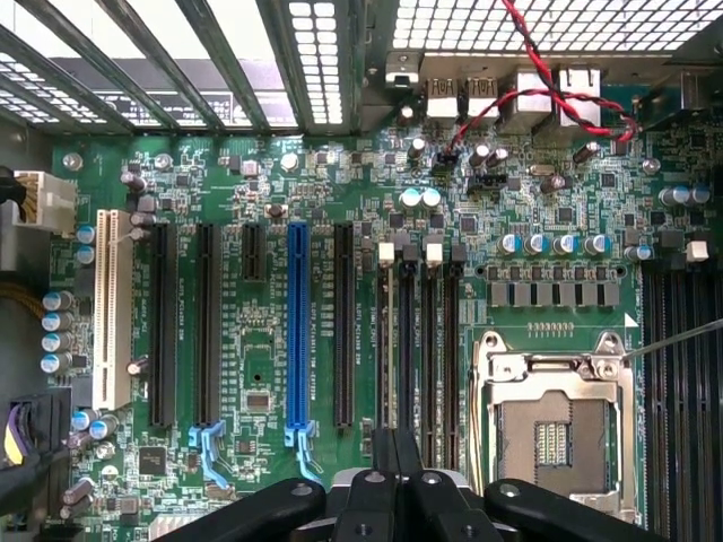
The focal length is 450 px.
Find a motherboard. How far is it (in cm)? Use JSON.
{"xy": [279, 298], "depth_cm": 20.5}
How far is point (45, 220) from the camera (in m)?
0.184
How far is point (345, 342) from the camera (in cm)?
20.3
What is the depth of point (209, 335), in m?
0.199
